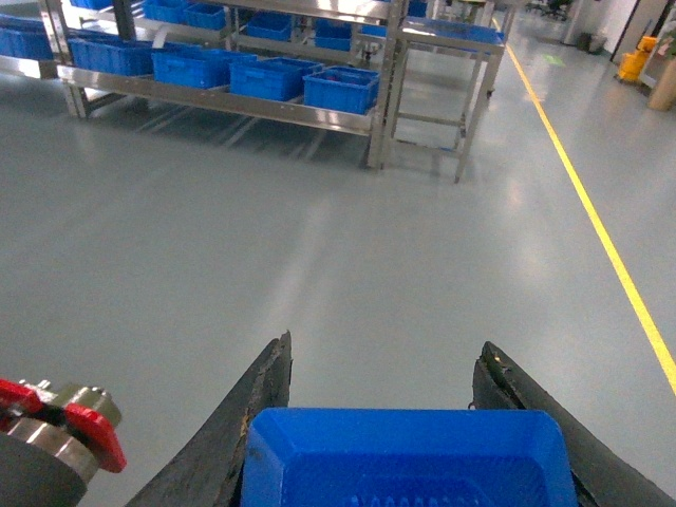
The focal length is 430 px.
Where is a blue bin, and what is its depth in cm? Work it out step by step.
Pixel: (311, 456)
Edge pixels: (245, 457), (566, 457)
Size in the image = 566 - 245 = 321 px
Physical size ≈ 4.9 cm
Distance = focal length × physical size / size in the image = 430 × 4.9 / 321 = 6.6 cm
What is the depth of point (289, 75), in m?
2.42
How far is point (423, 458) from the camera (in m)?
0.06
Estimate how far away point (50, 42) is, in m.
2.49
